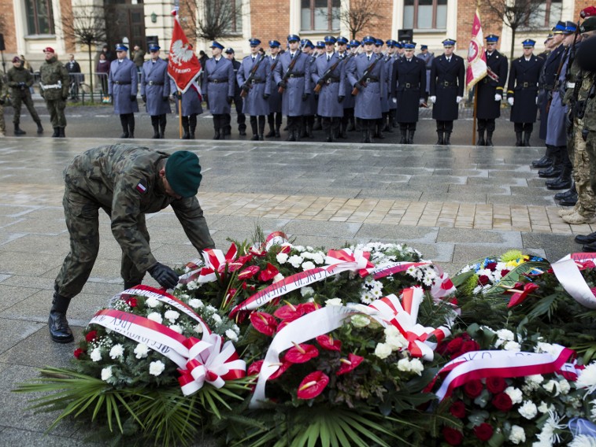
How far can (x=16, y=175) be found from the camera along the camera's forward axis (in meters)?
9.78

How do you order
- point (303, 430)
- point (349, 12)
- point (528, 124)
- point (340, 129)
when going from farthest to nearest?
point (349, 12) > point (340, 129) > point (528, 124) > point (303, 430)

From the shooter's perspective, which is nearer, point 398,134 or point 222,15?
point 398,134

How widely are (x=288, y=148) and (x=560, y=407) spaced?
9813 mm

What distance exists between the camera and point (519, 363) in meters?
2.70

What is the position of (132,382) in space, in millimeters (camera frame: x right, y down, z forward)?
(-702, 674, 2795)

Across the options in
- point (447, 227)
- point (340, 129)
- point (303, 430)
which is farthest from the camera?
point (340, 129)

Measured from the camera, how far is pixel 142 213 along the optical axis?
375 cm

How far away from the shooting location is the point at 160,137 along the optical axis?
14444 millimetres

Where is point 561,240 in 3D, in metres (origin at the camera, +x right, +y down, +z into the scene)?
(2.35, 0.15, 5.87)

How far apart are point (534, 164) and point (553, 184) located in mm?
1621

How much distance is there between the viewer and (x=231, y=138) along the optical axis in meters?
14.4

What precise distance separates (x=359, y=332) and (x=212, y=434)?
2.47 feet

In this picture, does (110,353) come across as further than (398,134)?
No

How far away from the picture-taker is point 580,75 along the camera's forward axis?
7.06m

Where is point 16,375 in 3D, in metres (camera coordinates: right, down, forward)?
(-1.48, 0.80, 3.46)

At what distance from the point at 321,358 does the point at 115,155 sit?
1719 millimetres

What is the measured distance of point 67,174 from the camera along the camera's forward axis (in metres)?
3.77

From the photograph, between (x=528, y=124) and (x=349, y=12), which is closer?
(x=528, y=124)

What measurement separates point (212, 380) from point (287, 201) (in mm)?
4902

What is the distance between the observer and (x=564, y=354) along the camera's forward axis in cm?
275

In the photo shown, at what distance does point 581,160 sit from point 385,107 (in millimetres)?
7261

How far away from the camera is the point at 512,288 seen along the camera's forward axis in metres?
3.58
